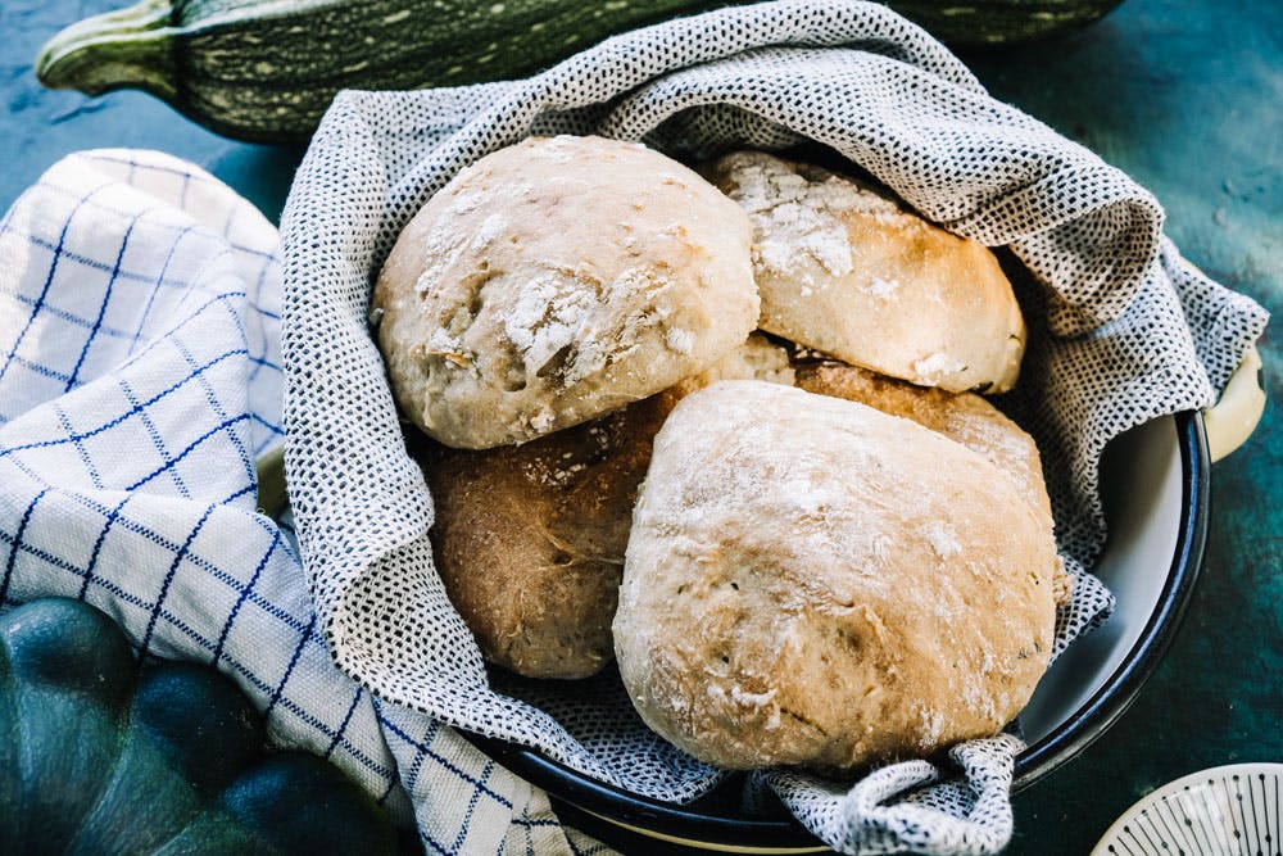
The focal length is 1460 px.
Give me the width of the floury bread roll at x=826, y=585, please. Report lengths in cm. 10.8 centimeters
